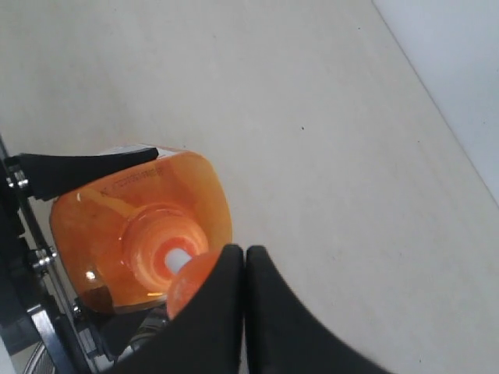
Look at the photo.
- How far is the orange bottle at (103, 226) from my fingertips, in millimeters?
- approx. 85 mm
